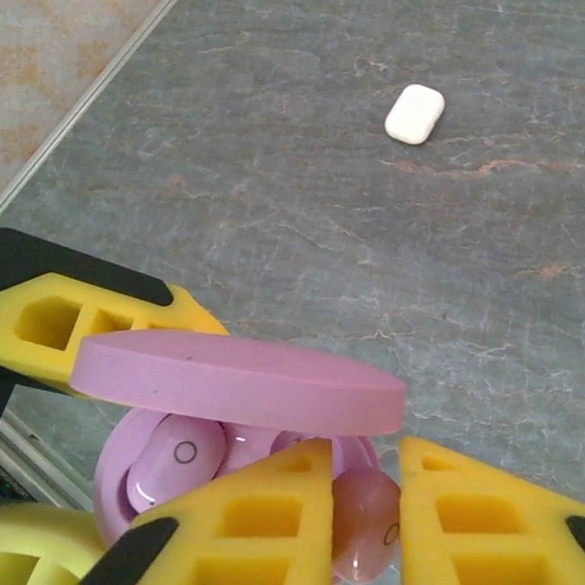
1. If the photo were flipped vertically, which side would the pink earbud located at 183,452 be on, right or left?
Left
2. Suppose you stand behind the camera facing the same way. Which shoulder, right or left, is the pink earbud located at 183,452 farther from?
Right
